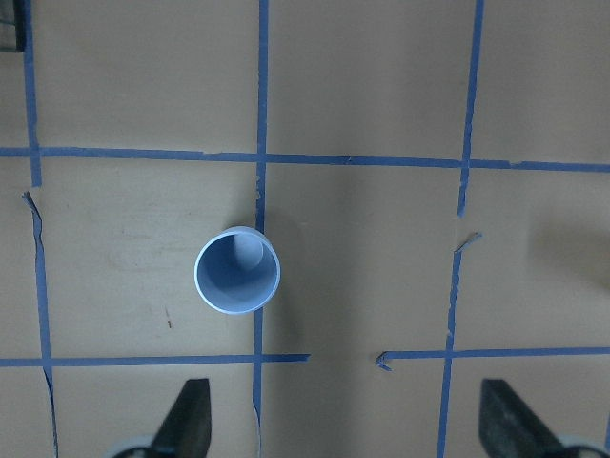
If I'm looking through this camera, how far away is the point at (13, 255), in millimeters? About 485 mm from the camera.
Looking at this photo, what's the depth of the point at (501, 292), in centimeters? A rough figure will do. Approximately 56 cm.
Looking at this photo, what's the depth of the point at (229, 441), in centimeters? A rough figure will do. About 55 cm.
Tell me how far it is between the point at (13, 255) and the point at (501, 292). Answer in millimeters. Straight line: 574 mm.
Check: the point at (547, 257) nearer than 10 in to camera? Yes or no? no
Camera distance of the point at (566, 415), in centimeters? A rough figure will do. It's 60 cm away.
